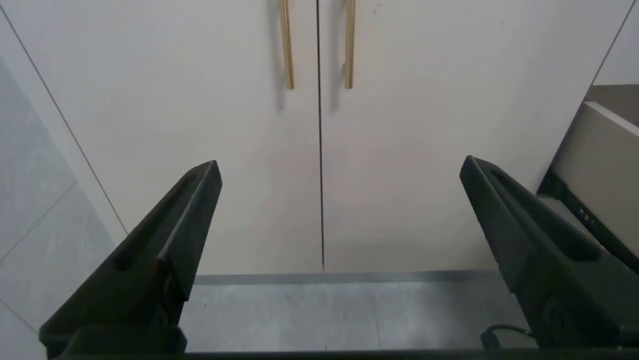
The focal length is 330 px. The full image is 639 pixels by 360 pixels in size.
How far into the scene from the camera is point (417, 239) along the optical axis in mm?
616

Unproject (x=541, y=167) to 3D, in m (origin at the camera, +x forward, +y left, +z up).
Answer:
(0.520, -0.356, 0.024)

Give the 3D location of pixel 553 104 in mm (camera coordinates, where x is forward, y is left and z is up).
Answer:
(454, -328, 109)

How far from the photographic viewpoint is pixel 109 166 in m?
0.50

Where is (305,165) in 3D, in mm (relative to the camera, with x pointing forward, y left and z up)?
(506, 21, 27)

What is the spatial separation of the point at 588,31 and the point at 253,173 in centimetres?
47.7

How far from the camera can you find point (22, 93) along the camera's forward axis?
17.20 inches

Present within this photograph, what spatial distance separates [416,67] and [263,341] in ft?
2.00

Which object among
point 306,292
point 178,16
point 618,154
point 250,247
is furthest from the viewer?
point 306,292

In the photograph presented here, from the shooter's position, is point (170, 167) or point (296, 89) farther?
point (170, 167)

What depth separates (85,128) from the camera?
0.46 metres

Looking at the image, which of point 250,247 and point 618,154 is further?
point 250,247

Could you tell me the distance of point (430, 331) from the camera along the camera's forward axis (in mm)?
703

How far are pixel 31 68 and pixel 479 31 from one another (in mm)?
560

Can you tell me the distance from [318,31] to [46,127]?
16.26 inches

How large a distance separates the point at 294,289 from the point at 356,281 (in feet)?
0.49

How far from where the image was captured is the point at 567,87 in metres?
0.44

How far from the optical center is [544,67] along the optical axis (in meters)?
0.42

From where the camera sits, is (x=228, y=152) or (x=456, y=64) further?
(x=228, y=152)

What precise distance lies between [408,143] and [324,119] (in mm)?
132

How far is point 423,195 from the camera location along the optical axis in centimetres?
54.9

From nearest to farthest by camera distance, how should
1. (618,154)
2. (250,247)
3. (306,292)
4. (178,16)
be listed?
(178,16) → (618,154) → (250,247) → (306,292)

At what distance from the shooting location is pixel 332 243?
0.62 meters
